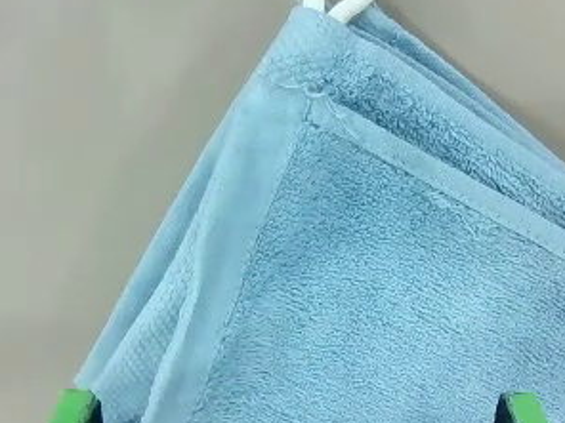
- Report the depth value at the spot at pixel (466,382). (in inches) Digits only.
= 8.9
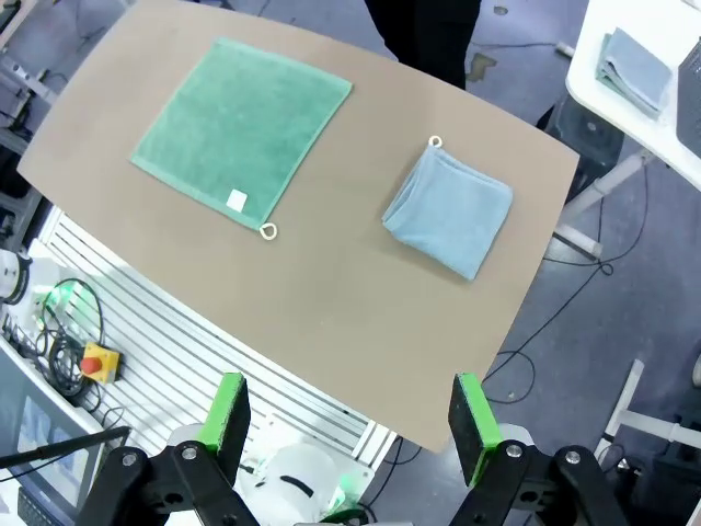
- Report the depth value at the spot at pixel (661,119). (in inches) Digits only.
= 26.1
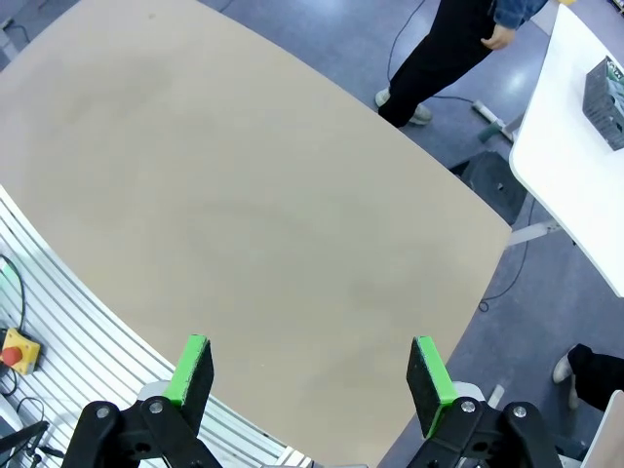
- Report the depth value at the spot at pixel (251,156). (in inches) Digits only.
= 24.0
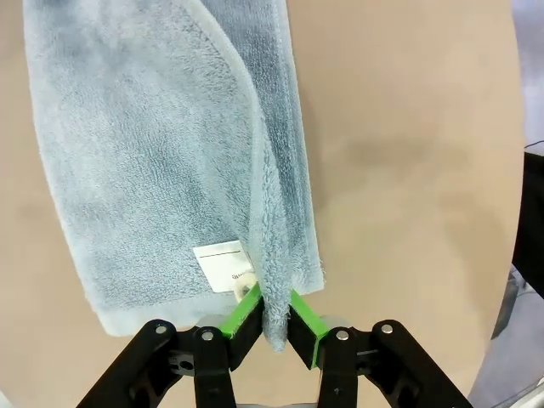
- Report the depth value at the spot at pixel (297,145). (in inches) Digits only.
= 6.8
